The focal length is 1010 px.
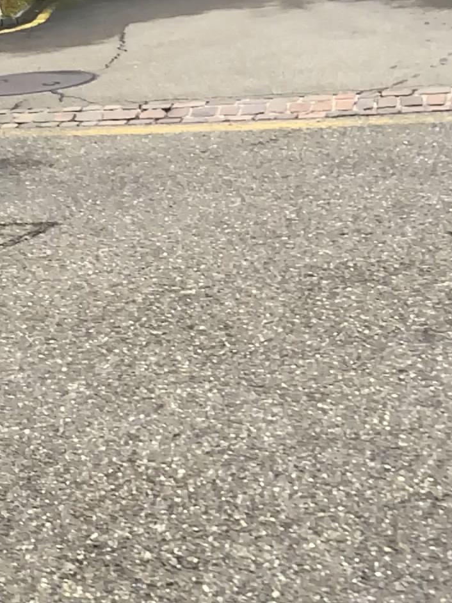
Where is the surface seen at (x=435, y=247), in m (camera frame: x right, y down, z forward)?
(0.78, -0.20, 3.72)

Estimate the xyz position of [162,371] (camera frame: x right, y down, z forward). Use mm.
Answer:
(-190, 211, 3076)

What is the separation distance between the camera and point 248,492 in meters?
2.49

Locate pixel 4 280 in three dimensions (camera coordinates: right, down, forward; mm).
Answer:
(-827, -79, 3839)

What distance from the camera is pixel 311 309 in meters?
3.36

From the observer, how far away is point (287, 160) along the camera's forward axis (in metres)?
4.82

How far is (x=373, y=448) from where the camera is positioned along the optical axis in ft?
8.53

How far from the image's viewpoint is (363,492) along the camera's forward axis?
8.02ft

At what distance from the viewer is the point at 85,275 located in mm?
3796

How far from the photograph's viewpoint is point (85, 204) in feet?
14.9

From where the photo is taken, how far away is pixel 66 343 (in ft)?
10.9

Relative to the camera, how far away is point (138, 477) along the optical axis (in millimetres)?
2597
